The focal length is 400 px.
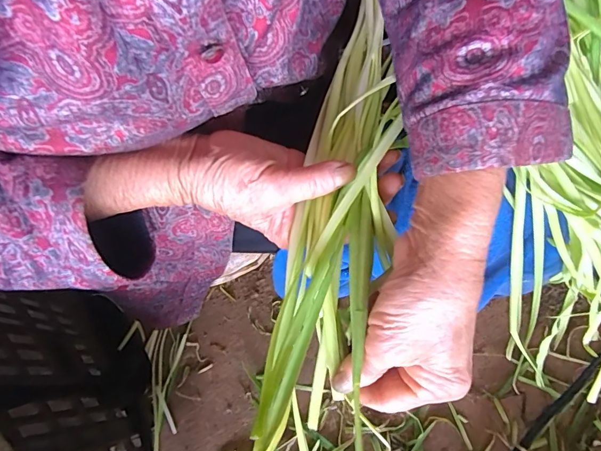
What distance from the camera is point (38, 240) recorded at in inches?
9.52

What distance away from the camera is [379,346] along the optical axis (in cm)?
18.6

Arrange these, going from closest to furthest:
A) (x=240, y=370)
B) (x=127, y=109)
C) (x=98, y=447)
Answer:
1. (x=127, y=109)
2. (x=98, y=447)
3. (x=240, y=370)

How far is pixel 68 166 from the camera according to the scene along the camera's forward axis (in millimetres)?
226

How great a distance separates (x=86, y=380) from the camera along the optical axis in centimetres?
45.3

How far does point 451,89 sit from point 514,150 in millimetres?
40

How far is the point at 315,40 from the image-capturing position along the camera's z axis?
28.9 cm

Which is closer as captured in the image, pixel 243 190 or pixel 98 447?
pixel 243 190

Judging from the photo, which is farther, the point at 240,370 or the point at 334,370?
the point at 240,370

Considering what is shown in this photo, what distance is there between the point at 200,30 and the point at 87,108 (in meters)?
0.061

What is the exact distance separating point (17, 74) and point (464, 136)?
198mm

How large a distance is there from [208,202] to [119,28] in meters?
0.103

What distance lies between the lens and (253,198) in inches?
9.39

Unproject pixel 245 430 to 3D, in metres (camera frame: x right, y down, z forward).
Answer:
(-0.069, 0.266, 0.496)

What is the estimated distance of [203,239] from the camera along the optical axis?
31.6 cm

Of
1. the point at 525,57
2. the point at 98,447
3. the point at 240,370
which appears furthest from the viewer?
the point at 240,370

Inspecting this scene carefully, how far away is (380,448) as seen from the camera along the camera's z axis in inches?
18.67

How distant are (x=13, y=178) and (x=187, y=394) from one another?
0.387 meters

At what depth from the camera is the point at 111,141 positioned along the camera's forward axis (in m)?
0.224

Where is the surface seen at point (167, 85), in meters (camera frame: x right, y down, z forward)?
(-0.063, -0.066, 0.204)

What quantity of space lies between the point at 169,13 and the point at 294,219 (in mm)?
127

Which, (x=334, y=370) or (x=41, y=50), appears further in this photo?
(x=334, y=370)

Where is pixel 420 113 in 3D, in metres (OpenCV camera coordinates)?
(0.061, -0.055, 0.201)
